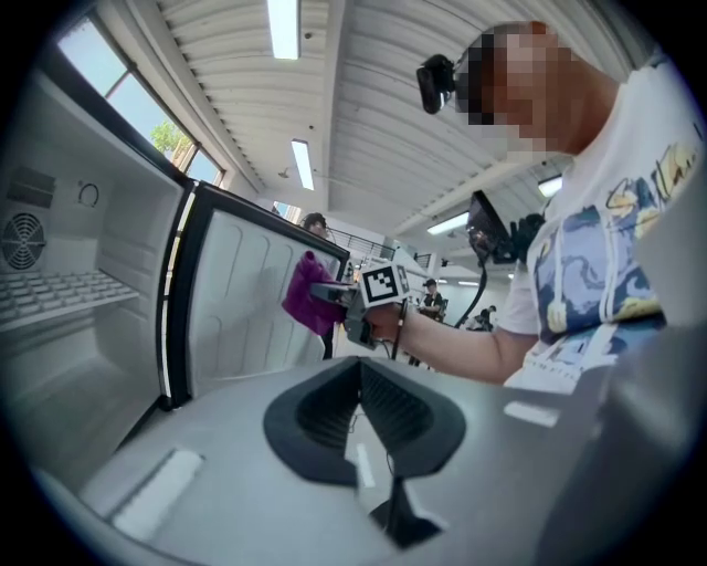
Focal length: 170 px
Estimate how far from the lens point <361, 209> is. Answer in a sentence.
The camera depth at point <361, 209> is 3.70 meters.
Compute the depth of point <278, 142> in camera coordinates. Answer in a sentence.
Relative to the camera, point <278, 142> sits at a depth of 1.96 meters.
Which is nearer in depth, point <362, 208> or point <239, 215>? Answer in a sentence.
The nearer to the camera, of point <362, 208> and point <239, 215>, is point <239, 215>.
